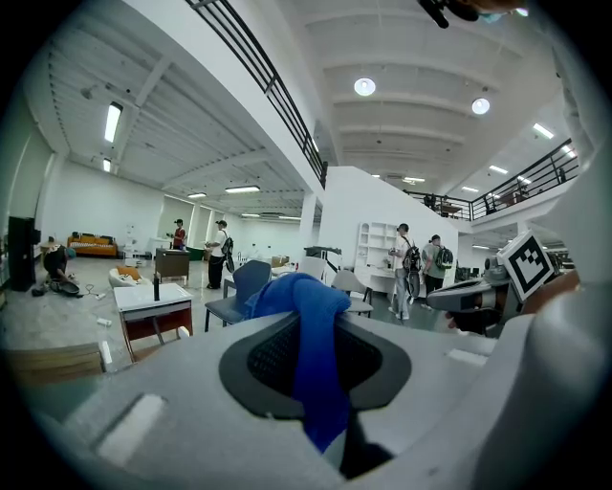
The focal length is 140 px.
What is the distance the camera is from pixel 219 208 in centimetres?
490.7

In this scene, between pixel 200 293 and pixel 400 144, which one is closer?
pixel 200 293

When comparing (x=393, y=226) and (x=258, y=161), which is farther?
(x=393, y=226)

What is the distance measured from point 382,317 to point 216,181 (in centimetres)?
516.0

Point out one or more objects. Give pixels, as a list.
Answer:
- cloth (308, 355)

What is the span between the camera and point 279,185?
145.02 inches

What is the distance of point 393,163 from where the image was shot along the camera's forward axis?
618.3cm

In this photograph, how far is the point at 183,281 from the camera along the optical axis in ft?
9.410

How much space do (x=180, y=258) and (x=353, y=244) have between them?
4.414 metres

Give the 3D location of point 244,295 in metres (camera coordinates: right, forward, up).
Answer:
(-0.615, 1.295, -0.517)

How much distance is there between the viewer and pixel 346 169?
158.07 inches

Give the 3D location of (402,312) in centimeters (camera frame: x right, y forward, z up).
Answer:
(173.1, 221.8, -129.0)

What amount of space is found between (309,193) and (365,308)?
279.6 centimetres

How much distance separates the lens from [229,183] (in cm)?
371.0

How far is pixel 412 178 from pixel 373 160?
237.0cm

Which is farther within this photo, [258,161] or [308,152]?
[308,152]

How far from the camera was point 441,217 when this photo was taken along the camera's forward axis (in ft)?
10.288

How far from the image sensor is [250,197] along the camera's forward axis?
4593mm
